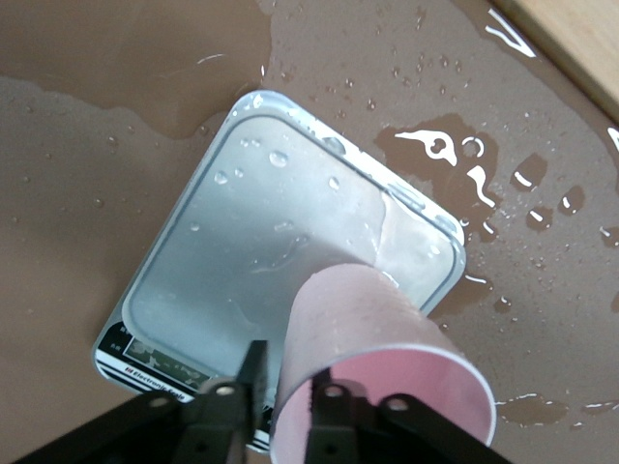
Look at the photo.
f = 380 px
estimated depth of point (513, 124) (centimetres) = 20.9
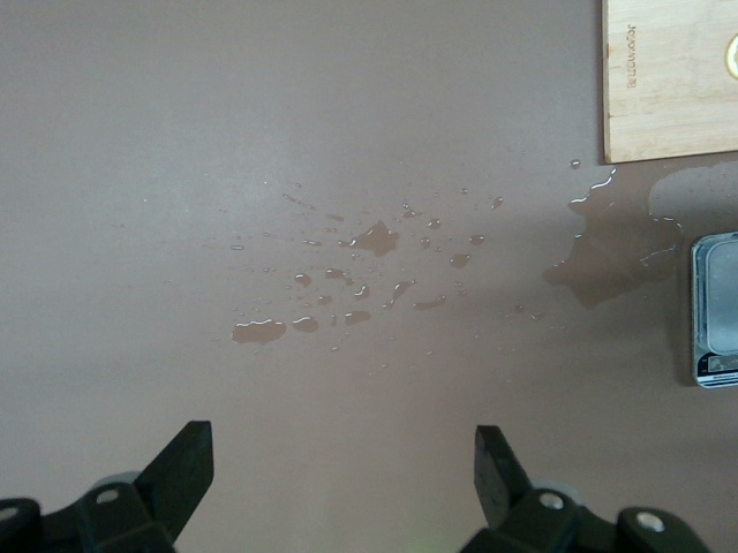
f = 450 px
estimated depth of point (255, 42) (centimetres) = 53.6
